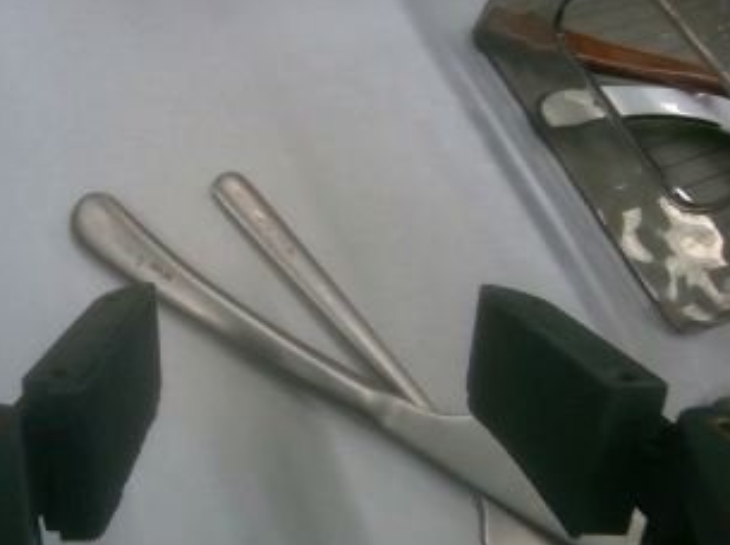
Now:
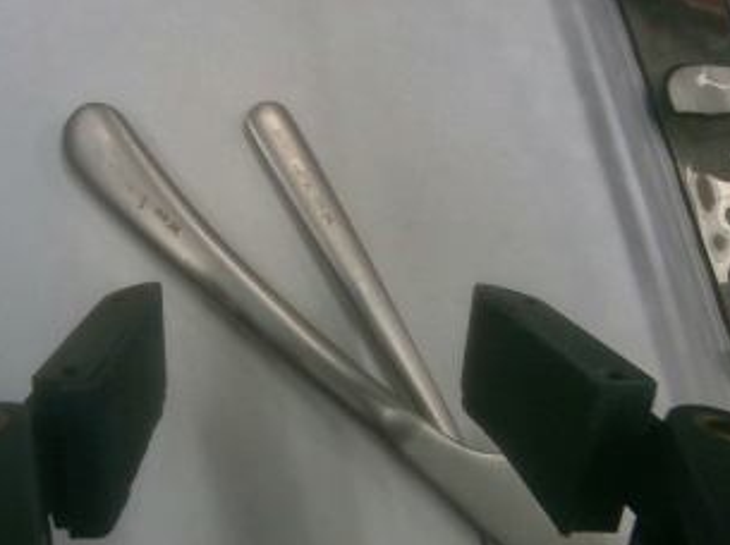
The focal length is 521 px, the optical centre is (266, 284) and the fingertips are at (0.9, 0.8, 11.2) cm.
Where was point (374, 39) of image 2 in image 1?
[304, 114]
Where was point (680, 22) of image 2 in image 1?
[536, 62]
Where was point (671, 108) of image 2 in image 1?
[548, 125]
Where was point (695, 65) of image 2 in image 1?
[558, 91]
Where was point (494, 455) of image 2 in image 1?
[466, 417]
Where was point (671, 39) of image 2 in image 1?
[534, 76]
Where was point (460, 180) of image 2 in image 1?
[393, 206]
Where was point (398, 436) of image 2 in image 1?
[378, 413]
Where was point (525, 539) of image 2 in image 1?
[505, 485]
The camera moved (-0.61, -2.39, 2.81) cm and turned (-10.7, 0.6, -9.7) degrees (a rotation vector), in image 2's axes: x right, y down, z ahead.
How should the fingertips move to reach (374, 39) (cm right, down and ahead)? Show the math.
Same point in image 1: (304, 114)
Lens distortion: small
Without the rotation = (304, 114) rotated by (10.7, -0.6, 9.7) degrees = (341, 8)
Disparity in x = 341 - 374 = -33 px
Pixels from centre = 341 - 266 = 75 px
Depth = (focal length * move right - pixels from centre * move ahead) / disparity = (521 * (-0.61) - 75 * 2.81) / (-33) = (-317.81 - 210.75) / (-33) = -528.56 / (-33) = 16.0 cm
Right of the camera = (x - centre x) * depth / focal length = (374 - 266) * 16.0 / 521 = 3.3 cm
Down from the camera = (y - centre y) * depth / focal length = (39 - 284) * 16.0 / 521 = -7.5 cm
From the fingertips = (right, down, depth) - fingertips = (3.3, -7.5, 16.0) - (0.9, 0.8, 11.2) = (2.4, -8.3, 4.8) cm
Would the fingertips close on that exact spot? no
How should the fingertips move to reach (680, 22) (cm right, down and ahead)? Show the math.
Same point in image 1: (536, 62)
Lens distortion: small
Without the rotation = (536, 62) rotated by (10.7, -0.6, 9.7) degrees = (600, -7)
Disparity in x = 600 - 680 = -80 px
Pixels from centre = 600 - 266 = 334 px
Depth = (focal length * move right - pixels from centre * move ahead) / disparity = (521 * (-0.61) - 334 * 2.81) / (-80) = (-317.81 - 938.54) / (-80) = -1256.35 / (-80) = 15.7 cm
Right of the camera ≈ 12.6 cm
Down from the camera ≈ -7.9 cm
From the fingertips = (right, down, depth) - fingertips = (12.6, -7.9, 15.7) - (0.9, 0.8, 11.2) = (11.7, -8.7, 4.5) cm
Would the fingertips close on that exact spot? no
